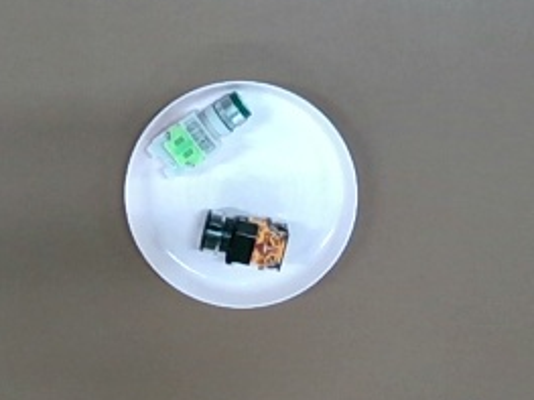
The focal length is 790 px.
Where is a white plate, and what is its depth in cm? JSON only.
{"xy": [287, 171], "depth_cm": 63.6}
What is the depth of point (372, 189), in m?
0.64
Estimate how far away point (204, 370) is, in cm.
66.7
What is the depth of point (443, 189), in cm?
63.8
